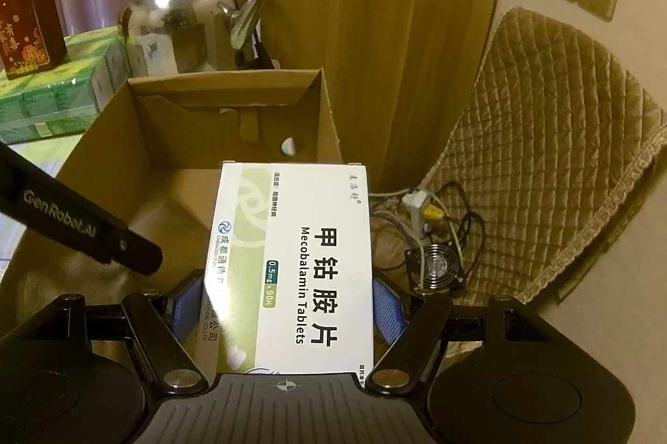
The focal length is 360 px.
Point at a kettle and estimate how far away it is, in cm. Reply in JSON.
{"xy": [187, 23], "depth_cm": 46.3}
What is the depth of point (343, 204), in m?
0.140
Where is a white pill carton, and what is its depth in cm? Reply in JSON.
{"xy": [292, 261], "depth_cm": 13.0}
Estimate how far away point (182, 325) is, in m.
0.105
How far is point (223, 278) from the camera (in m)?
0.127
